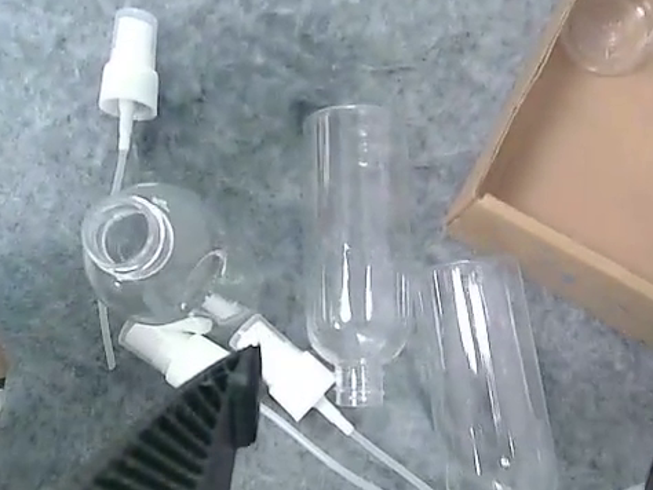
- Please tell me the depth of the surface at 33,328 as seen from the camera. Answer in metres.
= 0.257
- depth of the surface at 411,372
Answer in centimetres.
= 25.4
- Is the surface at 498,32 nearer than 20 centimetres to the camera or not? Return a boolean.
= False
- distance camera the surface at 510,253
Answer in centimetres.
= 24.7
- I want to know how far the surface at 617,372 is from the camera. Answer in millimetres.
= 256
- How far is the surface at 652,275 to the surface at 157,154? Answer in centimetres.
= 21.9
